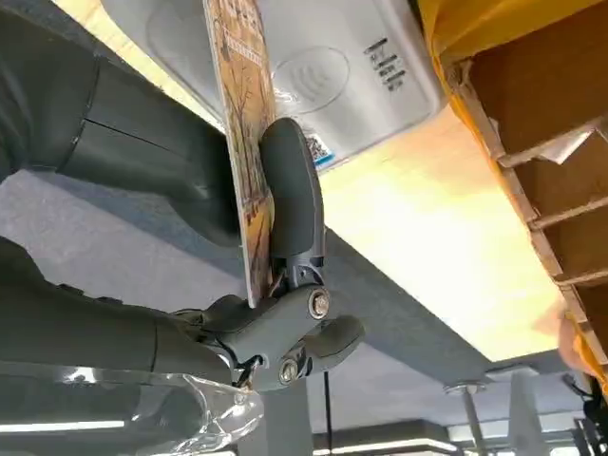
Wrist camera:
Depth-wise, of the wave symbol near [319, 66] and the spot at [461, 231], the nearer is the wave symbol near [319, 66].
